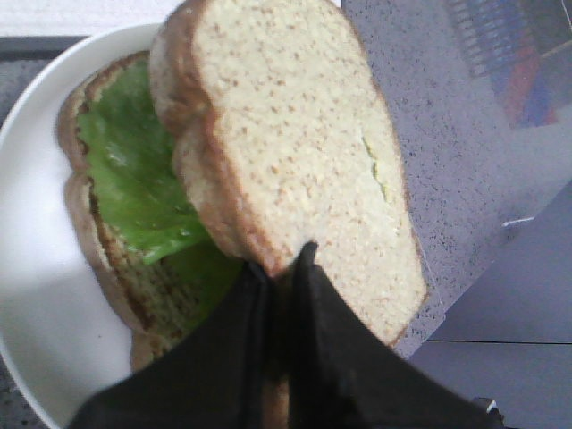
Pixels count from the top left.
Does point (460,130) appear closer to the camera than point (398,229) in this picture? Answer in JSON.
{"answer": false}
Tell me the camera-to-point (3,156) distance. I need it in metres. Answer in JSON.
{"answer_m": 0.130}
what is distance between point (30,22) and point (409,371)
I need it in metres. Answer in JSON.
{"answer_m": 0.167}
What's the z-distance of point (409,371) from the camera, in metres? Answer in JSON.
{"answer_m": 0.071}
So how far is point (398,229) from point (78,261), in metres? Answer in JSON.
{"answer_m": 0.116}
